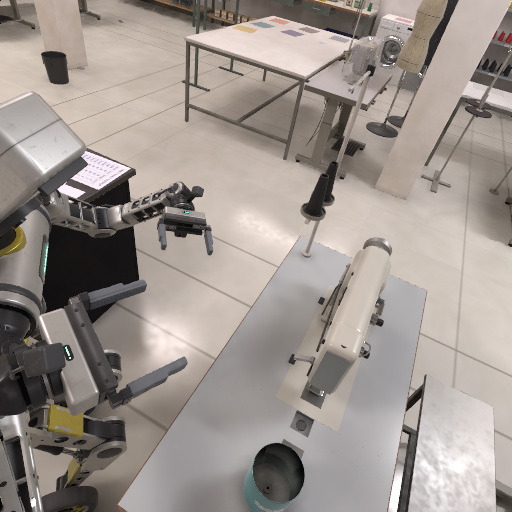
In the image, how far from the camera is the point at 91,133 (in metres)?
3.259

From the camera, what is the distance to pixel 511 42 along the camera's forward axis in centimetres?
520.7

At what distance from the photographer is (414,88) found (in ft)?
18.684

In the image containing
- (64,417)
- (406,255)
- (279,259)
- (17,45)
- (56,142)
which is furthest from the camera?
(17,45)

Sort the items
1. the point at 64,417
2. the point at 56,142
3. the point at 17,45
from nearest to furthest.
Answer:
1. the point at 56,142
2. the point at 64,417
3. the point at 17,45

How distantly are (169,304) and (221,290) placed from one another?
320 mm

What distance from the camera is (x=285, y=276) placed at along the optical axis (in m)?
1.275

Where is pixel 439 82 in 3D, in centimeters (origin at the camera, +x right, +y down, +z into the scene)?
(135.8, -128.4, 262.8)

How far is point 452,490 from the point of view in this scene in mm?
1111

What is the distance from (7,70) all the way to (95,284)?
12.173 feet

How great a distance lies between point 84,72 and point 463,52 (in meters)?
4.008

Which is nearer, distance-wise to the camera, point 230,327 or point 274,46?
point 230,327

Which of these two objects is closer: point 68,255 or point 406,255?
point 68,255

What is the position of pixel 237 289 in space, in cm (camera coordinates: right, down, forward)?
(-11.4, 20.6, 218.4)

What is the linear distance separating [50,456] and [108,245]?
903 millimetres

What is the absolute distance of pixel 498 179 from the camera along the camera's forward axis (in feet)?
12.764

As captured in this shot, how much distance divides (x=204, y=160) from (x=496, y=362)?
8.716 ft

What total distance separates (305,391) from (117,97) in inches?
156.32

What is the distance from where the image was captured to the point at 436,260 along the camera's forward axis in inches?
106.08

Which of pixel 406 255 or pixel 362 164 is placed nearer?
pixel 406 255

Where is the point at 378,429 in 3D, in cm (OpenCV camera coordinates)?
(32.0, 45.3, 92.8)

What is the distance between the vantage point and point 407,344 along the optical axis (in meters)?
1.141

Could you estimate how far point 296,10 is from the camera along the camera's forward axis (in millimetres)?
6318
